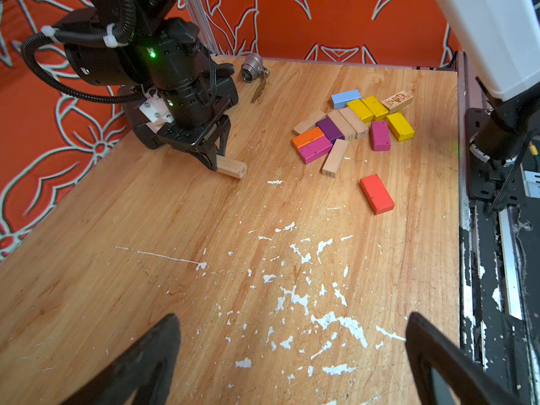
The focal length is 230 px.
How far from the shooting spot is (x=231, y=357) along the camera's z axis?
29.1 cm

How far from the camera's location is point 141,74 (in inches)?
11.12

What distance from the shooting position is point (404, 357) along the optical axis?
0.25m

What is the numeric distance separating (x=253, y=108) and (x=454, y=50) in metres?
0.52

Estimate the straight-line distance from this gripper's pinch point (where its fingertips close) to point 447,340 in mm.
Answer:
56

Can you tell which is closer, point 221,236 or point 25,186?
point 221,236

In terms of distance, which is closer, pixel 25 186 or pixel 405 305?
pixel 405 305

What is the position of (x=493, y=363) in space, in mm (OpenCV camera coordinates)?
(242, 164, 227)

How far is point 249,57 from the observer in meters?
0.59

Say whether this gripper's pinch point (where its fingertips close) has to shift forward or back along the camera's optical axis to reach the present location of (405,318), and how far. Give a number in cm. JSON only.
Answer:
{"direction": "forward", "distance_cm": 17.0}

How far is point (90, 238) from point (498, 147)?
690 mm

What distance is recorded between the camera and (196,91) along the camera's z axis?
0.959ft

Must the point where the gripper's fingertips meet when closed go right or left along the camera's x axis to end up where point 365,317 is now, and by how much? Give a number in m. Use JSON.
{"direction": "right", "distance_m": 0.110}

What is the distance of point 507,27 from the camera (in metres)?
0.20

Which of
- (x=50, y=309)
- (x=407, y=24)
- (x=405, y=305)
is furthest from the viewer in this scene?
(x=407, y=24)

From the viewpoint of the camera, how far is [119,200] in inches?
18.68

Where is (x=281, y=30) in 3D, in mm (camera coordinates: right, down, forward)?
(39, -477, 658)

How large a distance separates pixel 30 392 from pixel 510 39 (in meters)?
0.69

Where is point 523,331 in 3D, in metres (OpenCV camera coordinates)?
(0.287, 0.137, 0.232)

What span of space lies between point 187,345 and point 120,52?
0.34m

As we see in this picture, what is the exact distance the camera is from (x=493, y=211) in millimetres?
301

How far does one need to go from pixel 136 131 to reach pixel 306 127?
0.35 metres

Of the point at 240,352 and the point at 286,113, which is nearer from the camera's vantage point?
the point at 240,352

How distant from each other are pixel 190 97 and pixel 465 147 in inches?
17.73

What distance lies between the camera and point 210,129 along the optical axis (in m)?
0.33

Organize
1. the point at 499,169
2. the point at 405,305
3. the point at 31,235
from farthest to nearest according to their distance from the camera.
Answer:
the point at 31,235 → the point at 499,169 → the point at 405,305

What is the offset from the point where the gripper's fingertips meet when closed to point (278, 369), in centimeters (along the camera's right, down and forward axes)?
(0.2, 13.6, 17.7)
